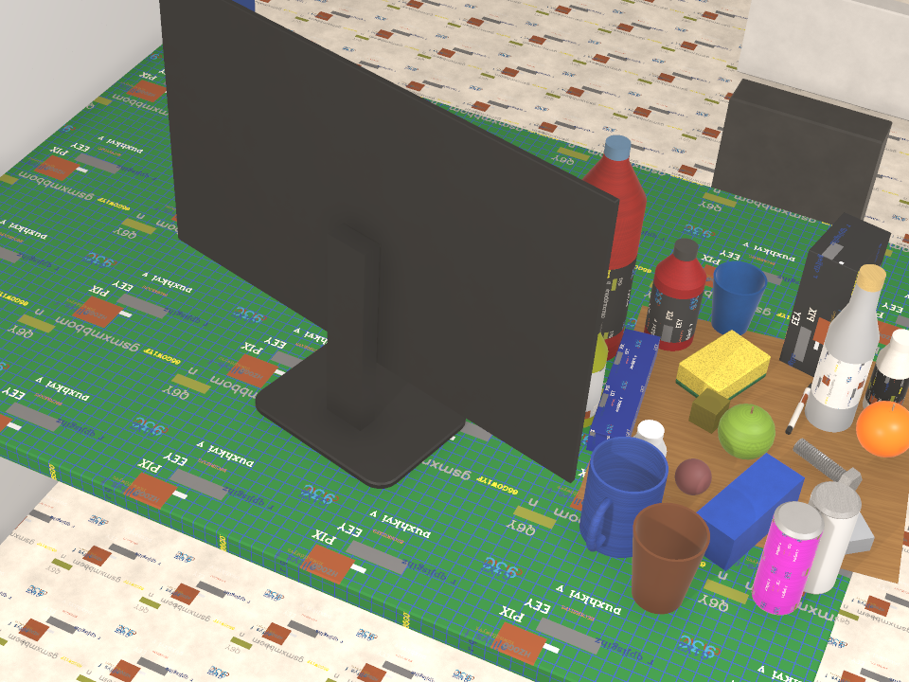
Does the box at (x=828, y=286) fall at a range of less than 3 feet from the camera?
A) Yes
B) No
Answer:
B
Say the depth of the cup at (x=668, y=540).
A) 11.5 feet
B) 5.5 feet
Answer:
B
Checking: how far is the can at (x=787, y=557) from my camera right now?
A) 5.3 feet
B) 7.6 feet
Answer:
A
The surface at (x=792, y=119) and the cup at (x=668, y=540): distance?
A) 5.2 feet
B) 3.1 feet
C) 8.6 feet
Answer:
A
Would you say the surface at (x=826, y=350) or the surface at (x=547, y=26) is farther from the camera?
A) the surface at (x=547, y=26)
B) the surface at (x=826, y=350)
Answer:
A
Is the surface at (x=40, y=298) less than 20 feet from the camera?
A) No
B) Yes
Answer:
B
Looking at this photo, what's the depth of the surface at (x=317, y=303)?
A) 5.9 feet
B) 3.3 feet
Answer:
A
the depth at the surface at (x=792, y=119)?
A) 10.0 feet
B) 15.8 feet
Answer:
A
